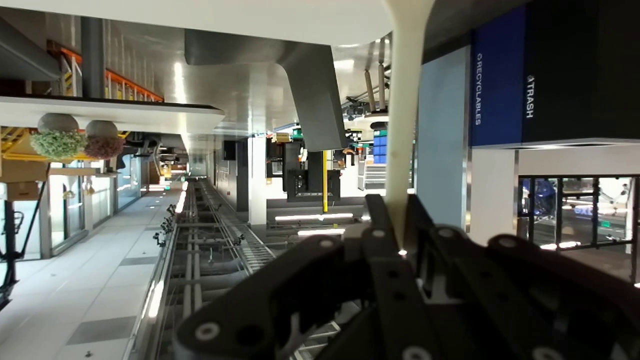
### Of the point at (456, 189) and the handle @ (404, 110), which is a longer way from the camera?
It's the point at (456, 189).

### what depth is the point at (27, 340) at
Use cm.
Maybe 348 centimetres.

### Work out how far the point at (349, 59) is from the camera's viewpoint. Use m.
I'd say 3.05 metres.

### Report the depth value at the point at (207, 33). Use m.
1.18 metres or so.

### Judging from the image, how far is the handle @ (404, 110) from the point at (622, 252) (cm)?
531 centimetres

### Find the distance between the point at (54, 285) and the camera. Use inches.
Somewhere near 182 inches.

